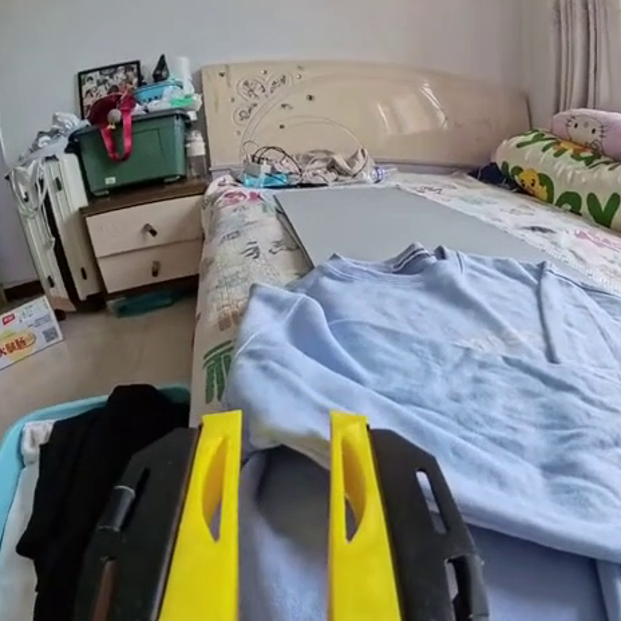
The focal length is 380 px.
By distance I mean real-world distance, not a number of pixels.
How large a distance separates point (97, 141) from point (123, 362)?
136.3 centimetres

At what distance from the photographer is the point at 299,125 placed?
254.2 cm

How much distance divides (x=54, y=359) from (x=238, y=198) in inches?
49.38

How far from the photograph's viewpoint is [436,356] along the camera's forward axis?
1.376ft

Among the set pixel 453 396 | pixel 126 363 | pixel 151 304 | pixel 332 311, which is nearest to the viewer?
pixel 453 396

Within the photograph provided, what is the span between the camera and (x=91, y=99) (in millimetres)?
2154

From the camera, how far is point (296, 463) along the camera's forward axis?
28.6 cm

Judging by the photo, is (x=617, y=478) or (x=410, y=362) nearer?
(x=617, y=478)

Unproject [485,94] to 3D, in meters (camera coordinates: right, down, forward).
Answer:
(1.411, -1.836, 2.728)

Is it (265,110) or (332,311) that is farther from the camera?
(265,110)

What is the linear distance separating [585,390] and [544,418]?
0.255 ft

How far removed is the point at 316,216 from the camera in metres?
1.193

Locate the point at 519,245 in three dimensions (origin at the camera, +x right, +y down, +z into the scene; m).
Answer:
(0.554, -0.196, 0.934)

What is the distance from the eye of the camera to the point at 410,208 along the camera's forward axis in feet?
4.378

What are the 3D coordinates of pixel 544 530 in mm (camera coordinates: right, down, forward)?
(170, 143, 204)

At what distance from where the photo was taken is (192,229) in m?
2.017

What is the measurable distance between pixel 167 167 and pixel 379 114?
1542 mm

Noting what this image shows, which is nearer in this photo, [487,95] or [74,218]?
[74,218]

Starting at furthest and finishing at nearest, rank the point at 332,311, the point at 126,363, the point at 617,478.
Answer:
the point at 126,363 → the point at 332,311 → the point at 617,478

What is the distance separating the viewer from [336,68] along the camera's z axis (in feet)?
8.123

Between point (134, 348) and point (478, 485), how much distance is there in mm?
1797

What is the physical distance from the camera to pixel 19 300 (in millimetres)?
2431

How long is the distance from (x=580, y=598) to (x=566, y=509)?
0.240 feet
